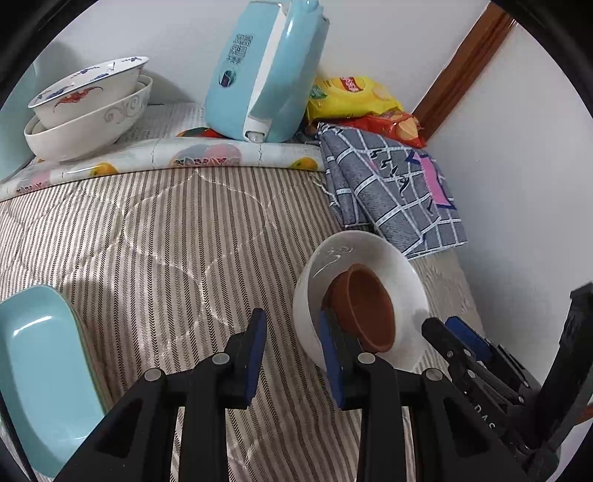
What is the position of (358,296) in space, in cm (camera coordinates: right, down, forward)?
(5.1, 3.1, 17.0)

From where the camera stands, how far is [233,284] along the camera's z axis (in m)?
0.187

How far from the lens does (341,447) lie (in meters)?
0.144

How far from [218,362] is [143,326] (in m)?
0.112

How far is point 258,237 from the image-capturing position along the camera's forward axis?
219mm

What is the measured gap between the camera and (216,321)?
0.168 meters

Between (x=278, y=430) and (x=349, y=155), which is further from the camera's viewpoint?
(x=349, y=155)

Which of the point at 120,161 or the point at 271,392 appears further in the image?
the point at 120,161

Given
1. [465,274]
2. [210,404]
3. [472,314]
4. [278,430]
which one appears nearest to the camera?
[210,404]

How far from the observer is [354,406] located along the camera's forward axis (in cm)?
6.3

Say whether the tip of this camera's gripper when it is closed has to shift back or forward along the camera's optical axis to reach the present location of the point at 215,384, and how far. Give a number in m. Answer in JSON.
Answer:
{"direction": "back", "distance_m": 0.067}

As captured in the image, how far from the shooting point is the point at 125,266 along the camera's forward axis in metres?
0.157

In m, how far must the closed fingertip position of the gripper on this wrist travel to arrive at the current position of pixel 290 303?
0.066

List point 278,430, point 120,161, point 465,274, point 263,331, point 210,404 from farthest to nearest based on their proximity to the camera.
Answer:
point 465,274
point 120,161
point 278,430
point 263,331
point 210,404

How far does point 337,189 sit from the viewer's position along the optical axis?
0.839 feet

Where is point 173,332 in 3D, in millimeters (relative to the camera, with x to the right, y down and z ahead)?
(-91, 57, 150)

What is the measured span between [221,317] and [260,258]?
65 mm

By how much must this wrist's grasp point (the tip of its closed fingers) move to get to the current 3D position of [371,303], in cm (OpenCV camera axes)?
(6.2, 0.1, 3.8)

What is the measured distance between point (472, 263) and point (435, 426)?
1.735ft

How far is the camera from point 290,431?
0.463ft

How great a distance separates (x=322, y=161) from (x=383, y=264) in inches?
6.32

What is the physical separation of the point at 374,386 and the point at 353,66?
50.0 cm

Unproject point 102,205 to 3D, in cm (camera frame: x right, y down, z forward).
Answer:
(-19.5, -5.3, 16.8)

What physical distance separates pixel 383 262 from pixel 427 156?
1.019 feet

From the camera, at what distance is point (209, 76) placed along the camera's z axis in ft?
0.903

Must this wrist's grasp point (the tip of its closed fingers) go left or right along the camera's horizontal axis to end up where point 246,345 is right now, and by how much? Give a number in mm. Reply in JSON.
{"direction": "left", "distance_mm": 18}

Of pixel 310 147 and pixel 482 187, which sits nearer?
pixel 310 147
